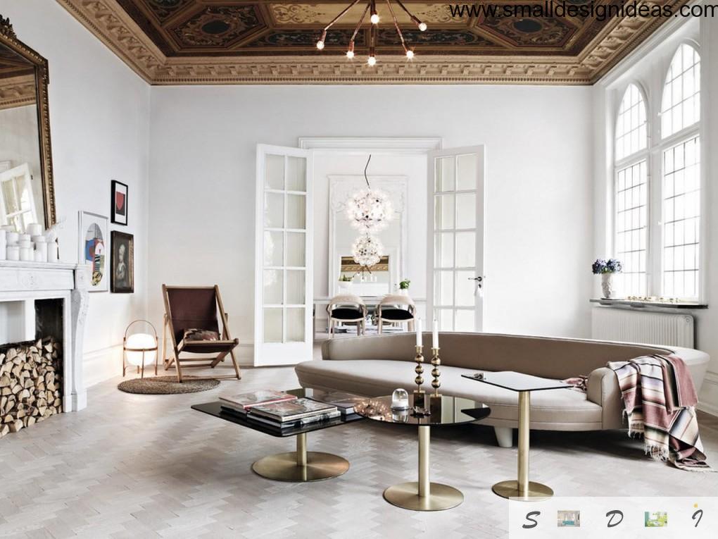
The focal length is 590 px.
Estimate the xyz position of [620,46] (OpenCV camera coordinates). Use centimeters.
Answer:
(290, -247, 650)

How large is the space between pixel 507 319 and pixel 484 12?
355cm

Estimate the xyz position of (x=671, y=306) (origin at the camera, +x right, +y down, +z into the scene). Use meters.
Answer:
(2.78, 0.33, 5.20)

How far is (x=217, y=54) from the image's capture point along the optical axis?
23.2 ft

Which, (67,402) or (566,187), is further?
(566,187)

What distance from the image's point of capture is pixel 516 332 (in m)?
7.31

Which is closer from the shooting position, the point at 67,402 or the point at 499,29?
the point at 67,402

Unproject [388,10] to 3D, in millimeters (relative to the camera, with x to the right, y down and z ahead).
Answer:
(300, -2654, 6031)

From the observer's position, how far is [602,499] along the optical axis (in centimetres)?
283

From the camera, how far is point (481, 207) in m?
6.81

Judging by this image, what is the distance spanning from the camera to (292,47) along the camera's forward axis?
22.7ft

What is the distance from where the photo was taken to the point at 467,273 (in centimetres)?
693

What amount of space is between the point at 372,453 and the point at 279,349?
3.74m

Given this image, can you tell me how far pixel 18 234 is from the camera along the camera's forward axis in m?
4.39

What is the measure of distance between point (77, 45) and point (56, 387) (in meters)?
3.27

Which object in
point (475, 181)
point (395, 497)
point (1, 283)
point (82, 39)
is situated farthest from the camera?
point (475, 181)

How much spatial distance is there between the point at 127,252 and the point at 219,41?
267 centimetres

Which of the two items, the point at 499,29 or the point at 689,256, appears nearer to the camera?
the point at 689,256

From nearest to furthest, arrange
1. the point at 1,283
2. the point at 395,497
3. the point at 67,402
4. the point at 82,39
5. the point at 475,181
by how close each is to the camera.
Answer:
the point at 395,497, the point at 1,283, the point at 67,402, the point at 82,39, the point at 475,181

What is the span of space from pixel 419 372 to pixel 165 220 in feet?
17.4

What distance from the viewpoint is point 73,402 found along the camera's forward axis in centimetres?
478

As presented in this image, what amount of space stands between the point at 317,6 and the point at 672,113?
3.67m

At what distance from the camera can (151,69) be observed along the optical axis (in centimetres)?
729
